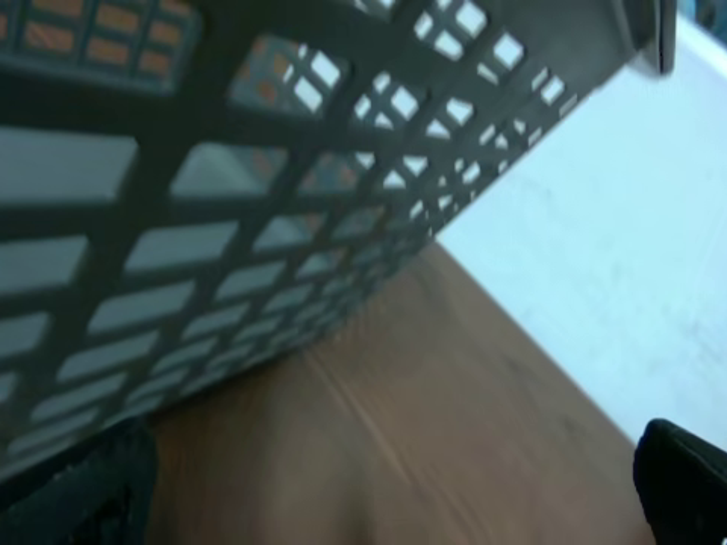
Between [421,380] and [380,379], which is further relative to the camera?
[421,380]

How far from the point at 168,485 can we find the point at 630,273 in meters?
0.521

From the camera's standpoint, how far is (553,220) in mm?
588

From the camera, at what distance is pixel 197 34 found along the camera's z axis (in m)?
0.068

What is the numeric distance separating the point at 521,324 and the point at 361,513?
404 millimetres

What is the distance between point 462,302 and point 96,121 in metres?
0.524

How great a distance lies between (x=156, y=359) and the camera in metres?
0.170

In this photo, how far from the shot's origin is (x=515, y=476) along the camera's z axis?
395 mm

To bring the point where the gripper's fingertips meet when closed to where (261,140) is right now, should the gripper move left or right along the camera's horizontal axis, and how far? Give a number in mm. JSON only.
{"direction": "left", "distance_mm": 26}

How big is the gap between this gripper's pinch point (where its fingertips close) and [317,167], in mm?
67

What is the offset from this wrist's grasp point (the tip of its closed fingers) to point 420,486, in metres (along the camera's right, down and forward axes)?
(0.033, 0.111, 0.234)

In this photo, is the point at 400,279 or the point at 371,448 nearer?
the point at 371,448

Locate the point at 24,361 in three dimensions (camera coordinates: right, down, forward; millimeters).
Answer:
(-75, 20, 114)

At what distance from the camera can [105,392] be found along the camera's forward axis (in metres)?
0.167

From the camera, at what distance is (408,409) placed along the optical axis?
1.238ft

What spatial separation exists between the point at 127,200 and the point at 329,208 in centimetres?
6.7

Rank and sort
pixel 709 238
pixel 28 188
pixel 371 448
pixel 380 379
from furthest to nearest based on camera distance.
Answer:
pixel 709 238, pixel 380 379, pixel 371 448, pixel 28 188

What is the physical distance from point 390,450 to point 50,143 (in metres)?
0.288

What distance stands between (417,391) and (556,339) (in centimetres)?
29.0

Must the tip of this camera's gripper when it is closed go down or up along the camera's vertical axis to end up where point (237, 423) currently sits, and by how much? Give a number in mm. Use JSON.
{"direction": "down", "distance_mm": 51}

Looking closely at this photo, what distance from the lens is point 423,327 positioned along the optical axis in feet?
1.561

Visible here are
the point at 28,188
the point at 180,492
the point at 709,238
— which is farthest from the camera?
the point at 709,238

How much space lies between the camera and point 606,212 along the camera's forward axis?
0.556 metres

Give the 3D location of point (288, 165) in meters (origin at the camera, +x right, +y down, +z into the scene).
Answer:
(-0.017, -0.024, 0.112)

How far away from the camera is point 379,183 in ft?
0.512

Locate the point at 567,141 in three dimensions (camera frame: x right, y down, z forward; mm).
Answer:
(242, -156, 567)

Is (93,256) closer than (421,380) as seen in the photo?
Yes
